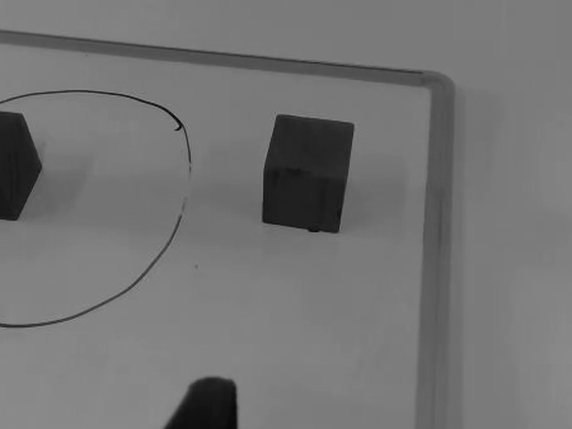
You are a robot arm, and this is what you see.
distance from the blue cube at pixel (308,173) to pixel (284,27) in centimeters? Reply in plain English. Straight-line distance, the blue cube at pixel (308,173) to pixel (284,27): 23.4 centimetres.
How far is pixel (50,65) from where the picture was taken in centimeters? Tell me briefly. The range from the camera to pixel (50,65) is 60.4 centimetres.
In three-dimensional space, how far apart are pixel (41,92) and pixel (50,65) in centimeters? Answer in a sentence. The actual distance between pixel (41,92) and pixel (50,65) is close to 3.2 centimetres.
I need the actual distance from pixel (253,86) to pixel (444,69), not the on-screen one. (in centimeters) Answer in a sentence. A straight line from pixel (253,86) to pixel (444,69) would be 15.1 centimetres long.
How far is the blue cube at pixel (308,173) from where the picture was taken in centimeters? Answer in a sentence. The blue cube at pixel (308,173) lies at roughly 45.6 centimetres from the camera.
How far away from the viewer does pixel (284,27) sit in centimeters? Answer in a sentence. The estimated depth of pixel (284,27) from the camera is 64.8 centimetres.
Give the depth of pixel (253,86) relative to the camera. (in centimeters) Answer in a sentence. From the viewpoint of this photo, pixel (253,86) is 59.0 centimetres away.
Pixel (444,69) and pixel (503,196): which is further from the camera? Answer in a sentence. Of pixel (444,69) and pixel (503,196), the camera is farther from pixel (444,69).
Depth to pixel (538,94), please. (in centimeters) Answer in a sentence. In this image, the depth of pixel (538,94) is roughly 59.3 centimetres.
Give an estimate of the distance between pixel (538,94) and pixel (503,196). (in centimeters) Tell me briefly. The distance of pixel (538,94) from pixel (503,196) is about 11.4 centimetres.
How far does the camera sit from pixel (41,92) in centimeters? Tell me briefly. The picture puts pixel (41,92) at a depth of 58.3 centimetres.
